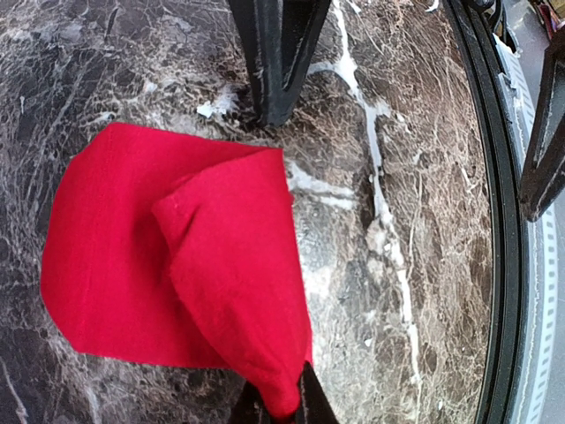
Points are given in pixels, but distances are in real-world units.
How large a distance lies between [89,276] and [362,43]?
0.558 ft

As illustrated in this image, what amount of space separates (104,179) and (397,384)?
0.485 feet

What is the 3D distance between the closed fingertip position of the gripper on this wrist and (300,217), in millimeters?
57

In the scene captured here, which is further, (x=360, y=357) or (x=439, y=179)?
(x=439, y=179)

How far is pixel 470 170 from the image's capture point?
0.523 feet

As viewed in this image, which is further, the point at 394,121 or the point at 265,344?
the point at 394,121

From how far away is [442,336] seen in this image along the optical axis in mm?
131

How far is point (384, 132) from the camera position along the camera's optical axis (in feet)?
0.455

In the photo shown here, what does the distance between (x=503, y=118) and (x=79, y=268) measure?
28.9 cm

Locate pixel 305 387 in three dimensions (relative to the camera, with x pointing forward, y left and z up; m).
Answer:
(0.070, -0.008, -0.045)

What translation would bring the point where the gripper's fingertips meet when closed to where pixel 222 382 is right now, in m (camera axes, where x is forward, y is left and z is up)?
(0.005, 0.021, -0.008)

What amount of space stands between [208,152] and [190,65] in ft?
0.137

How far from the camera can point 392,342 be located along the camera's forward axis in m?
0.121

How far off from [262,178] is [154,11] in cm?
10.1

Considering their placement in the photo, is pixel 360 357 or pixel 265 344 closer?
pixel 265 344

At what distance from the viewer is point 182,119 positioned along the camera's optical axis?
107mm

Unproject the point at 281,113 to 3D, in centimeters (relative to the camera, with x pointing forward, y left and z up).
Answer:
(10.3, -0.2, 3.5)

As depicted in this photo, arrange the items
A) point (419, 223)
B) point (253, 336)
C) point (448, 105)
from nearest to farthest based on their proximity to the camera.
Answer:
1. point (253, 336)
2. point (419, 223)
3. point (448, 105)

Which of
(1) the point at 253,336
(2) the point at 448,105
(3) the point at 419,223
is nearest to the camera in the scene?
(1) the point at 253,336

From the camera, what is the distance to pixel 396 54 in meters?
0.156

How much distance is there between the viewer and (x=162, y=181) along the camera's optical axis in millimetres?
95

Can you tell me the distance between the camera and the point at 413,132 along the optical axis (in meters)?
0.147

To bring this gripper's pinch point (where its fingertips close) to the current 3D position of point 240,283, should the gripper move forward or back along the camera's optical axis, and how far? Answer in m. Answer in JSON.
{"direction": "back", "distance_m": 0.020}

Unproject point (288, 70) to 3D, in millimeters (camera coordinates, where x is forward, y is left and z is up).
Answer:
(97, -4, 49)

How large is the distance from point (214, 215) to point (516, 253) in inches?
8.29

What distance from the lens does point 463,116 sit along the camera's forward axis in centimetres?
16.9

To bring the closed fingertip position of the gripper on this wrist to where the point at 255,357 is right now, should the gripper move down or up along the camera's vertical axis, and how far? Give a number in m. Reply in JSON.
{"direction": "up", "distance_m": 0.018}
